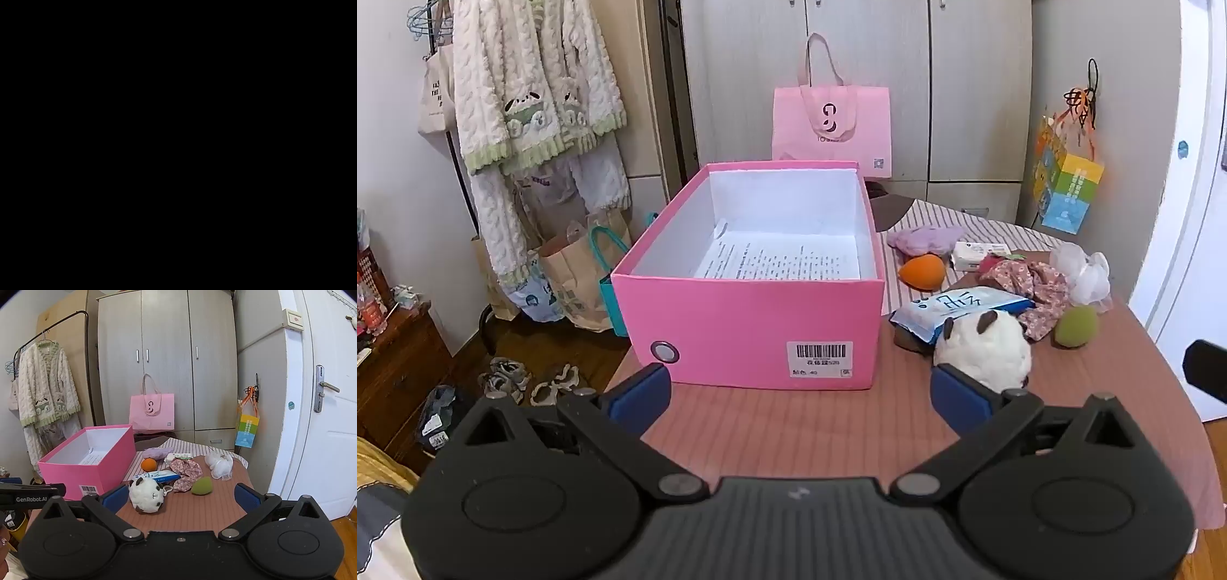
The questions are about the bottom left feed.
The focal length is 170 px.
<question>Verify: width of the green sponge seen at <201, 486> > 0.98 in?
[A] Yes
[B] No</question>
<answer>A</answer>
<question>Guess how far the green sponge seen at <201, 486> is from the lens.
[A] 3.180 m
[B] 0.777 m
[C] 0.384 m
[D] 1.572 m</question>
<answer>C</answer>
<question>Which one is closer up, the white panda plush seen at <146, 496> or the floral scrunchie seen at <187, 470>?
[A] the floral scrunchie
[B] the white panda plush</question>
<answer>B</answer>
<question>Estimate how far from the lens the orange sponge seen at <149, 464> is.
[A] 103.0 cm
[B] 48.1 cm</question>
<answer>B</answer>
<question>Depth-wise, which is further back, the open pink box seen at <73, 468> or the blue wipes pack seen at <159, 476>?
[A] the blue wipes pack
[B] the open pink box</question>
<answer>A</answer>
